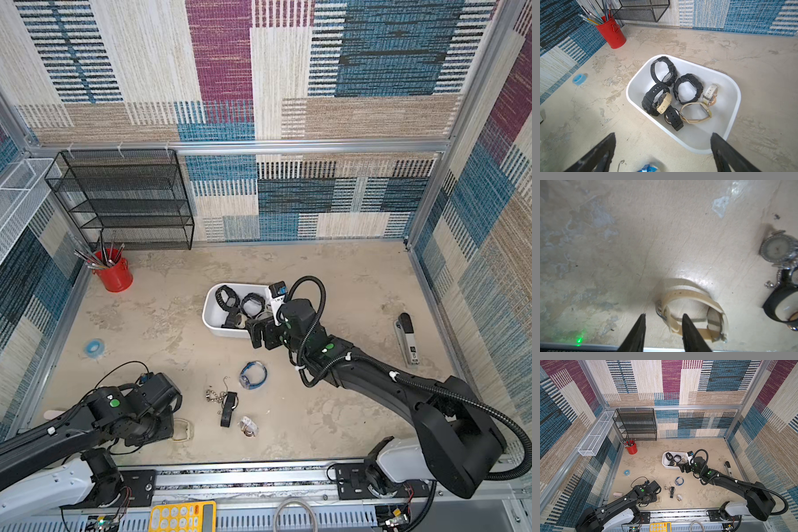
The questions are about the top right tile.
Input: Would the gripper have to move left or right to meet the rounded storage box at 726,92?
[A] left [B] right
Output: [B] right
Input: Robot, how far forward along the gripper's pointing direction is the rounded storage box at 726,92 from your fingertips?
[A] 7 cm [B] 25 cm [C] 13 cm
Output: [C] 13 cm
